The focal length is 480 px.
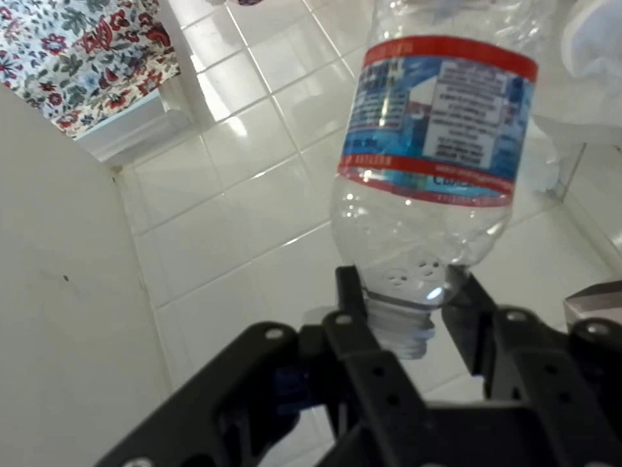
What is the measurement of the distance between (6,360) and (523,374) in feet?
1.160

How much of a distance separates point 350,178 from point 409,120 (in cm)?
2.6

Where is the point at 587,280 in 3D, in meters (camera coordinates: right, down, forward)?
(0.266, 0.045, 0.452)

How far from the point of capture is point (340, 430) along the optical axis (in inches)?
4.22

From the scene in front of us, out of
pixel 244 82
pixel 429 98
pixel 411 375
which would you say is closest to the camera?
pixel 429 98

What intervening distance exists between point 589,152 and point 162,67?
542 mm

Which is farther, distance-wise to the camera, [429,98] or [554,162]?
[554,162]

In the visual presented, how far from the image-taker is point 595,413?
0.083 m

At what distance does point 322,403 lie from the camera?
12.4cm

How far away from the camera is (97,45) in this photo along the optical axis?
0.703 metres

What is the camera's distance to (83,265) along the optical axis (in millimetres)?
488

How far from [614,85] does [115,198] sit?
0.580 meters

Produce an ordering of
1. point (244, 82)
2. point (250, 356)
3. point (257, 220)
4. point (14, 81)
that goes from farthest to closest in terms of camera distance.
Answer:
point (14, 81) → point (244, 82) → point (257, 220) → point (250, 356)

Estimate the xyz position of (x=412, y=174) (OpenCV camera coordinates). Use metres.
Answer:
(0.029, -0.017, 0.138)

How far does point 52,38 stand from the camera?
0.749m

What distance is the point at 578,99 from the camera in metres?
0.305

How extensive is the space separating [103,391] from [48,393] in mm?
68

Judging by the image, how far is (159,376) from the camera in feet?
1.703

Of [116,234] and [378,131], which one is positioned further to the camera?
[116,234]

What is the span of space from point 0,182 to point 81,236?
0.103 metres

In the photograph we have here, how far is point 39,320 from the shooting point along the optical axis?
15.24 inches

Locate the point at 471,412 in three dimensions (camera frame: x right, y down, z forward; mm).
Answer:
(32, 35, 93)

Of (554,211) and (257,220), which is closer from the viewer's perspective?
(554,211)
